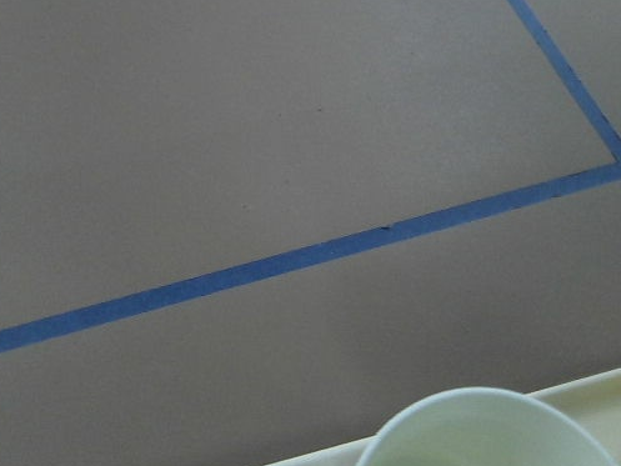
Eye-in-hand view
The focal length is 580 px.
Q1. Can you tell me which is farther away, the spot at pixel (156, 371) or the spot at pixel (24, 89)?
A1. spot at pixel (24, 89)

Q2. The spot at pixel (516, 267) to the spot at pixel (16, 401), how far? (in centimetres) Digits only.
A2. 22.3

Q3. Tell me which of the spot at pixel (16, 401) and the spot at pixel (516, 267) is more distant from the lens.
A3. spot at pixel (516, 267)

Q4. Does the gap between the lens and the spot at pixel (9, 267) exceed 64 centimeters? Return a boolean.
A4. false

